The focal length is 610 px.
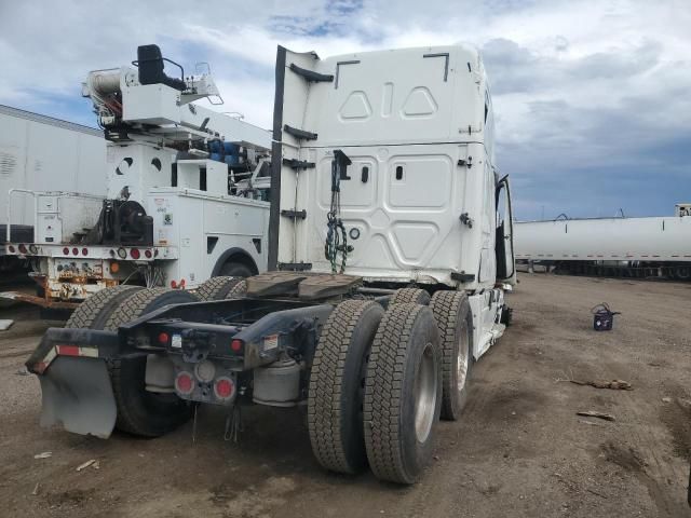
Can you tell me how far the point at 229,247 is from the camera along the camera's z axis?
363 inches

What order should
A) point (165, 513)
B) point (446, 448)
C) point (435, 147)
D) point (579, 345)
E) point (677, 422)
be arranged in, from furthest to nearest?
1. point (579, 345)
2. point (435, 147)
3. point (677, 422)
4. point (446, 448)
5. point (165, 513)

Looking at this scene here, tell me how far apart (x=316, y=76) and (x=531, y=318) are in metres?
8.17

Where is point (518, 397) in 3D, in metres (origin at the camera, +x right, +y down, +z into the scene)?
(1.78, 1.43, 6.22)

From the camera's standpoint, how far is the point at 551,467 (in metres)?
4.29

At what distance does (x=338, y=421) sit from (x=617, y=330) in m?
9.50

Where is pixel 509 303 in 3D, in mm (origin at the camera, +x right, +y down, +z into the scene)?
(4399, 1205, 16281)

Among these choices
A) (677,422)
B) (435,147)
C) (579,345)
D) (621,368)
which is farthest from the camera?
(579,345)

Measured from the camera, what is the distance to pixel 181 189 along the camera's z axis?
327 inches

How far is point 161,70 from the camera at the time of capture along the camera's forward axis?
31.0ft

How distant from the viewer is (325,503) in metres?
3.63

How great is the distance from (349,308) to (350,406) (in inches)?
26.9

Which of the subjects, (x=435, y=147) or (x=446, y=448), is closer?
(x=446, y=448)

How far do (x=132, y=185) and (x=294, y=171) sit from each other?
3.69 m

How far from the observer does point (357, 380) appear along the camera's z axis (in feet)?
12.6

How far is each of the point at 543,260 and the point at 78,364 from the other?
31.1m

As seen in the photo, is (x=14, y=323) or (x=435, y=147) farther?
(x=14, y=323)

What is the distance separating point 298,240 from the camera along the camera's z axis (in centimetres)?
711

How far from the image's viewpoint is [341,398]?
3652 mm

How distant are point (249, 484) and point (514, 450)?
2.05m

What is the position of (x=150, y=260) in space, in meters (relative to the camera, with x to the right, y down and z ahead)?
(-2.58, 0.02, 8.01)

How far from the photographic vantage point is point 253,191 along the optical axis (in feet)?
35.0
